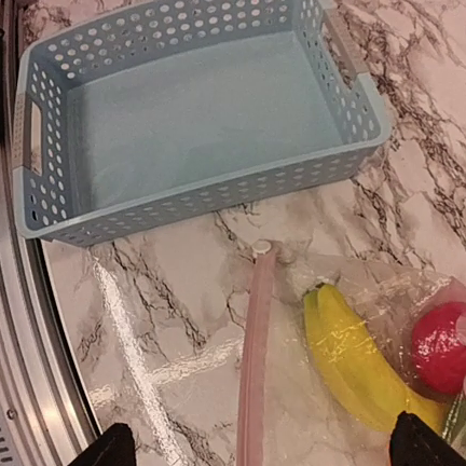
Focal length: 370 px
Operator: If the camera image were flipped horizontally, on which side of the yellow banana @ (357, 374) would the red fruit @ (455, 334) appear, left or right?
Robot: Left.
Operator: If the red fruit @ (455, 334) and the yellow banana were packed in a box in reverse order from how the photo shows them, which side would the red fruit @ (455, 334) be on, right or left?
Robot: Left.
